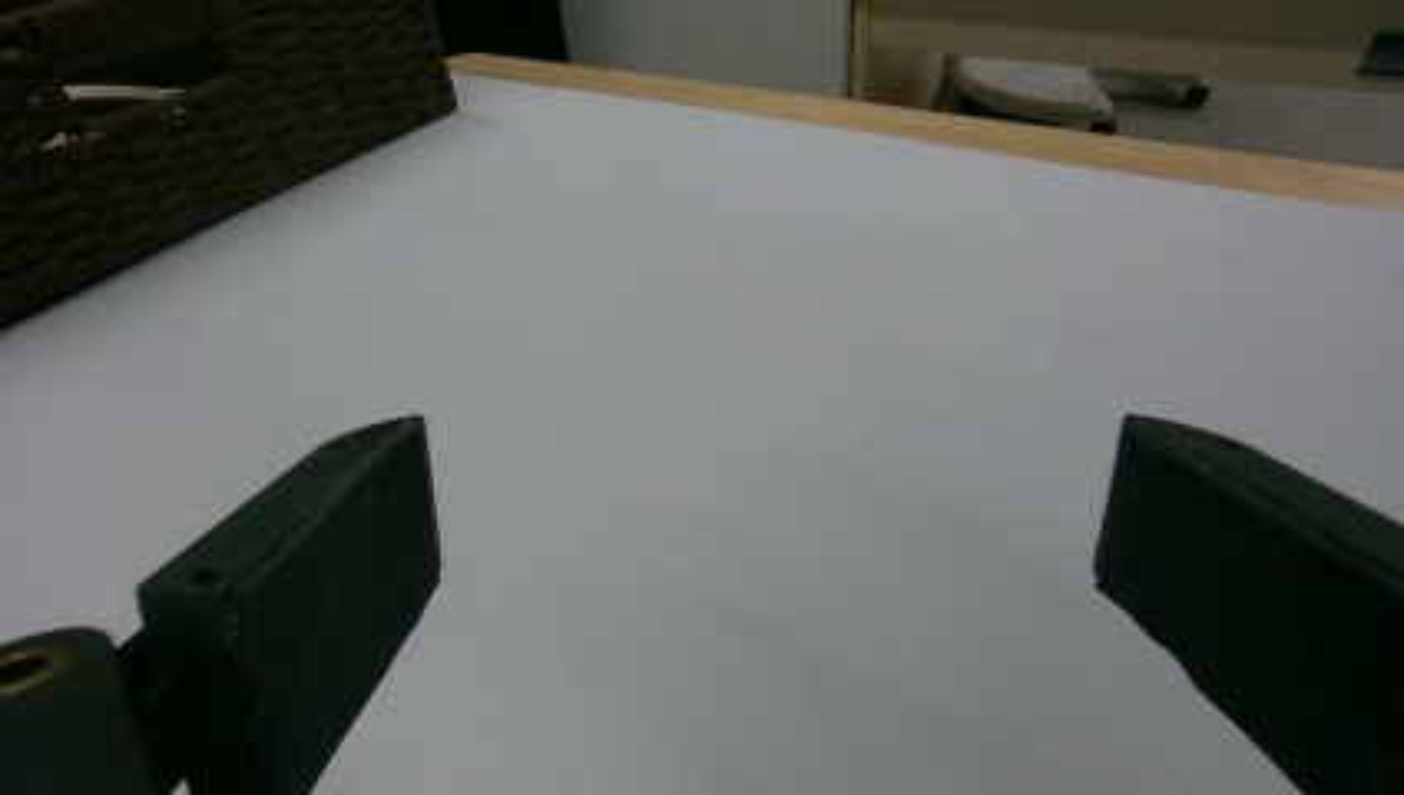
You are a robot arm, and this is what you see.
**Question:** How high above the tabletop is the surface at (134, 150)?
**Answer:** 0.057 metres

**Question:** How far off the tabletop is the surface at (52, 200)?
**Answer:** 0.050 metres

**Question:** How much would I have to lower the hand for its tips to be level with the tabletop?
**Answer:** 0.103 metres

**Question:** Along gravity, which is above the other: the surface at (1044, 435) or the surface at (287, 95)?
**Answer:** The surface at (287, 95)

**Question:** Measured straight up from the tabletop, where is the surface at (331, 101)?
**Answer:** 0.041 metres

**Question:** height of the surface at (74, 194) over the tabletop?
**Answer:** 0.049 metres

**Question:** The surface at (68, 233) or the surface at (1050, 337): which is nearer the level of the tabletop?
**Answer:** The surface at (1050, 337)

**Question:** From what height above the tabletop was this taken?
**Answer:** 0.184 metres

